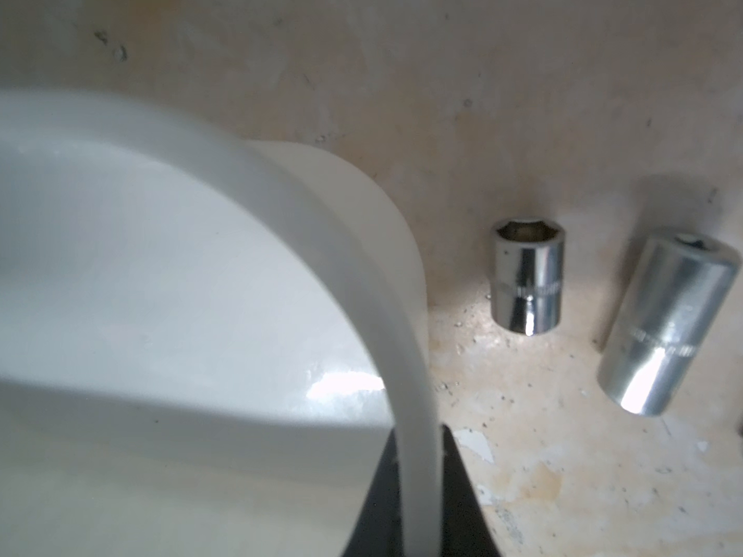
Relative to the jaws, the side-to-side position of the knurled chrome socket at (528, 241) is 1.2 in right.
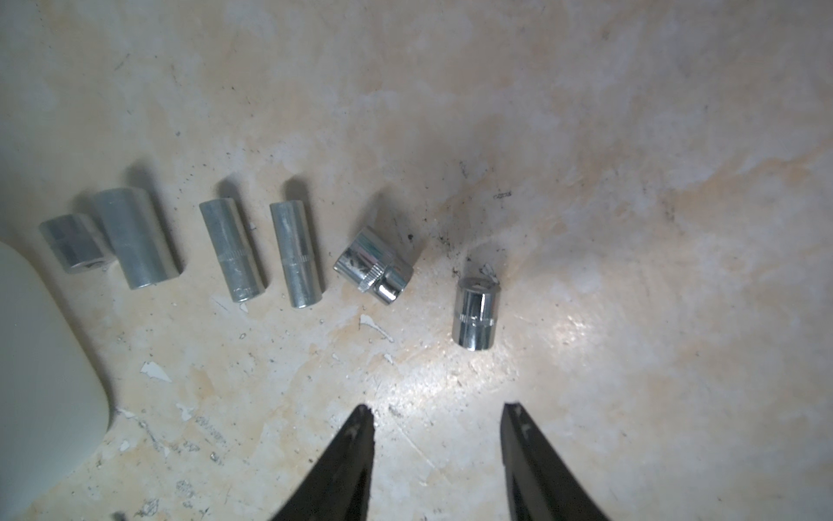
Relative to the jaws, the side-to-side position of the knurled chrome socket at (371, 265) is 1.0 in left.
